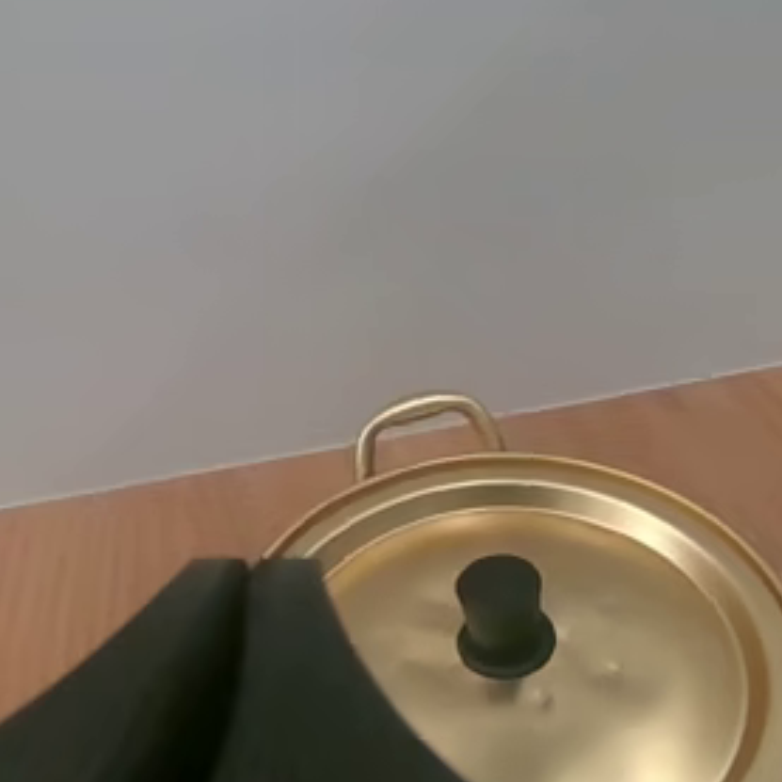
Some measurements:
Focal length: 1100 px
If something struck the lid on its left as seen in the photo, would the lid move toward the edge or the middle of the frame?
the edge

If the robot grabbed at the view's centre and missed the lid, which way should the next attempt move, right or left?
right

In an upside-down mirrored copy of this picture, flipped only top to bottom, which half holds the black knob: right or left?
right

